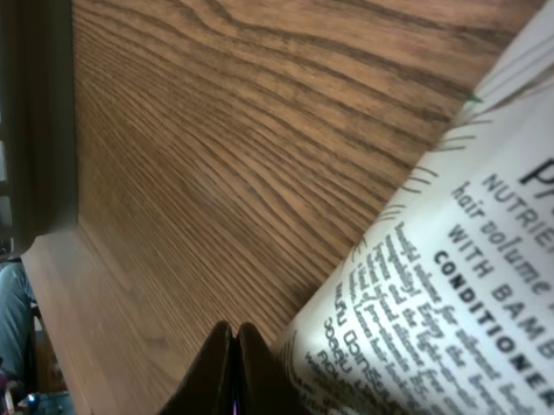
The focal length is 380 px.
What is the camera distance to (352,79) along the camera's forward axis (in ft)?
0.301

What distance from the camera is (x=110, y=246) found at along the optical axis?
0.745 ft

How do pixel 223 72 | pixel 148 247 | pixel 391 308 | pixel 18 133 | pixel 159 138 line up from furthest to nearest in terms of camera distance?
pixel 18 133
pixel 148 247
pixel 159 138
pixel 223 72
pixel 391 308

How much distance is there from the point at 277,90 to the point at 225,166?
1.36 inches

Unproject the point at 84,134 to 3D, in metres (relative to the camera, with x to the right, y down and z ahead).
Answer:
(-0.128, -0.048, 0.238)

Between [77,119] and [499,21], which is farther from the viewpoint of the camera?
[77,119]

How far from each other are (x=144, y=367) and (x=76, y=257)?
127mm

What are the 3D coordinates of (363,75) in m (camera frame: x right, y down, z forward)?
(0.020, -0.031, 0.090)

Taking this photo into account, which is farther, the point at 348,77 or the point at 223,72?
the point at 223,72

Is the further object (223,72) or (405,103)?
(223,72)

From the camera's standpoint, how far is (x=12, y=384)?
1597 mm

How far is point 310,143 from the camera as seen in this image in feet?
0.339

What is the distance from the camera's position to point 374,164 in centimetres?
9.1

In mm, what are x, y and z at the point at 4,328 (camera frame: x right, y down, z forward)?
(-1324, 588, 1694)

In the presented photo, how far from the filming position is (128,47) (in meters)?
0.174

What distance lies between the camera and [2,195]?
225 mm

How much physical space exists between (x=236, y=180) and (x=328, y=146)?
40 millimetres

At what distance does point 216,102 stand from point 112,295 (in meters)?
0.167

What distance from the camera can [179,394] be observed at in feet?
0.197

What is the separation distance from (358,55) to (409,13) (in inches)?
0.53

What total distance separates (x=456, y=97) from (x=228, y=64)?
74mm

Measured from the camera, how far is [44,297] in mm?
408

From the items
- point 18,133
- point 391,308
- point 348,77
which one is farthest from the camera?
point 18,133
